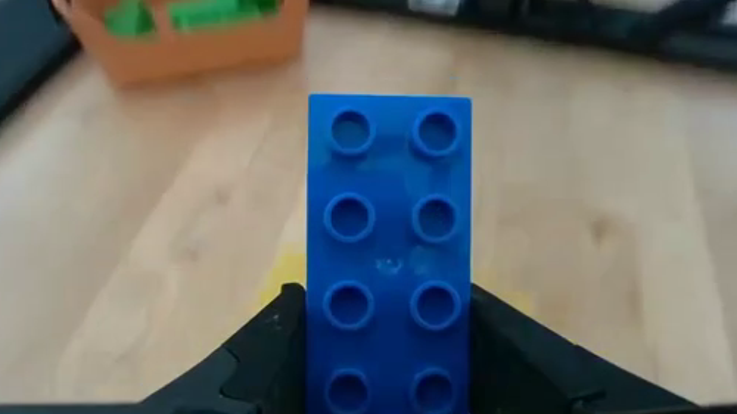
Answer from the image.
Q1. Would the gripper still be short of the green block at 130,22 after advancing 20cm in the direction it points? Reply YES or NO.
A1. YES

Q2. How far apart are the jaw tips and the blue block at 388,140?
A2. About 4.0cm

Q3. In the left-right direction, how far is the green block at 130,22 from the fingers?
A3. 19.1cm to the left

